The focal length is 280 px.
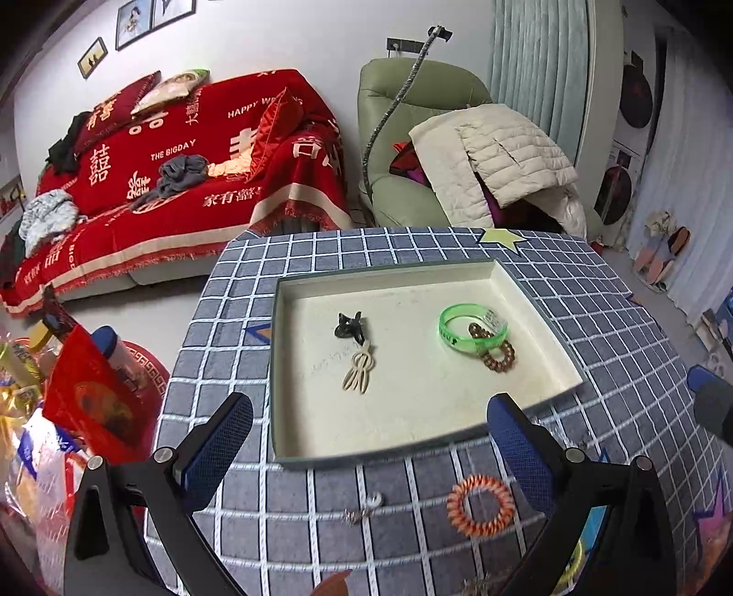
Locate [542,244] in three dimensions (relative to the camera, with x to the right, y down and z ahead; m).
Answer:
(0.343, -0.138, 0.475)

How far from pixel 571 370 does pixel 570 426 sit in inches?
2.29

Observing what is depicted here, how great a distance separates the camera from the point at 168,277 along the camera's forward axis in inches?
39.95

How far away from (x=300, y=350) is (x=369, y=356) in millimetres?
72

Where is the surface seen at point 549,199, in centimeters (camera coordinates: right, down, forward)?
(53.9, -34.2, 67.3)

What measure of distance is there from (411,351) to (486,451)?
0.407 ft

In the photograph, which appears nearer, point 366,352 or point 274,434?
point 274,434

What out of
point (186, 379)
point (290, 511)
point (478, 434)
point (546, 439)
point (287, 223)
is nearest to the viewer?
point (546, 439)

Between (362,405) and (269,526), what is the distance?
0.13 meters

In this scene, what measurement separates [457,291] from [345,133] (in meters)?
1.46

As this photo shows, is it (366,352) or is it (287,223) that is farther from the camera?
(287,223)

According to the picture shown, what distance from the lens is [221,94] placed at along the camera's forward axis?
1.01m

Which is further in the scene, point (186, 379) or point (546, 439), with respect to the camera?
point (186, 379)

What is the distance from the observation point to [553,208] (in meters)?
0.68

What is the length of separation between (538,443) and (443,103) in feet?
4.73

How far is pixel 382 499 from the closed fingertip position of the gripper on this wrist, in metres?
0.12

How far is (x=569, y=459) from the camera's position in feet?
0.20

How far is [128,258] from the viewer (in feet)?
2.85

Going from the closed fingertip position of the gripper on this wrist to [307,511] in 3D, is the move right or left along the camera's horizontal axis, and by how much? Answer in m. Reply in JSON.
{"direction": "left", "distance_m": 0.047}

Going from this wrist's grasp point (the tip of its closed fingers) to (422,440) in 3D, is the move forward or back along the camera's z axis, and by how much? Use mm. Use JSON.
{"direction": "forward", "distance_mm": 53}

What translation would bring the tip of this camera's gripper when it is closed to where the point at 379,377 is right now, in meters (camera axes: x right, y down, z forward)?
(0.009, 0.025, 0.131)

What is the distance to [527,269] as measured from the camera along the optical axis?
16.00 inches

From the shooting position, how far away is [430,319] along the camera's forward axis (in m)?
0.32

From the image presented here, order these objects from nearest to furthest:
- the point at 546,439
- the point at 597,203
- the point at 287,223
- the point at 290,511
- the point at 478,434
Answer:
the point at 546,439, the point at 290,511, the point at 478,434, the point at 287,223, the point at 597,203

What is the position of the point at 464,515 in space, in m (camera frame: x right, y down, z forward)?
(0.071, 0.151, 0.164)

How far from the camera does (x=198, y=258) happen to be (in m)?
0.95

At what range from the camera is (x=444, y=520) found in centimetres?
16.8
